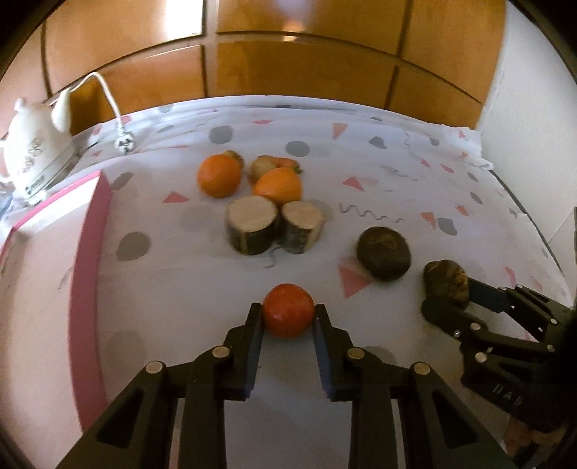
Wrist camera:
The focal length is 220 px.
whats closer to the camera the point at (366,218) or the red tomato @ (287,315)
The red tomato @ (287,315) is in front.
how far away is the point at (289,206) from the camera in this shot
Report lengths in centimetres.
It's about 15.6 centimetres away.
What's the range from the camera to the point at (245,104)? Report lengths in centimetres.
It's about 33.6 centimetres away.
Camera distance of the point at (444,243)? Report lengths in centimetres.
That's 18.4 centimetres.
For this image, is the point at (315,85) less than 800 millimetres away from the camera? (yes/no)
Yes.
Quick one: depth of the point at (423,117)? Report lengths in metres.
Somewhere near 0.411 metres.
